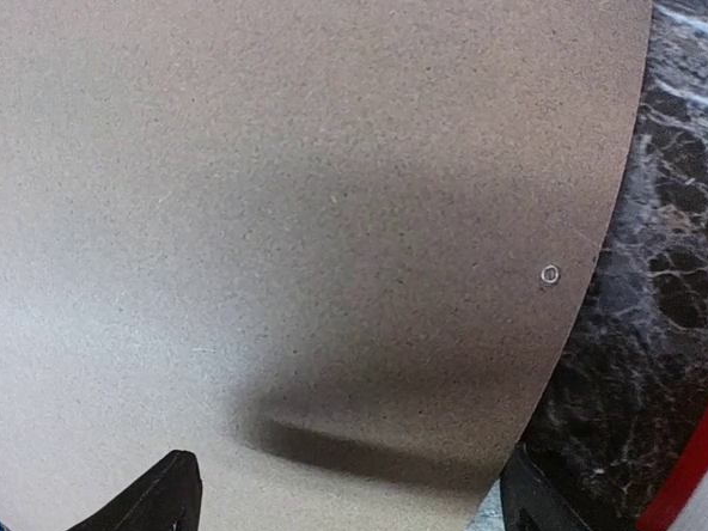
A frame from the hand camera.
Find the depth of the spot at (46, 525).
[A] 14.7cm
[B] 10.4cm
[A] 14.7cm
Need depth of the spot at (644, 236) from the camera.
[A] 4.1cm
[B] 7.8cm
[C] 2.2cm
[D] 1.1cm
[B] 7.8cm
At what distance from the camera does the spot at (523, 50) appear?
[A] 2.1cm
[B] 4.1cm
[C] 1.1cm
[D] 8.1cm
[D] 8.1cm
The spot at (46, 525) from the spot at (550, 330), distance?
[A] 8.2cm
[B] 4.7cm
[C] 14.5cm
[D] 25.4cm
[D] 25.4cm
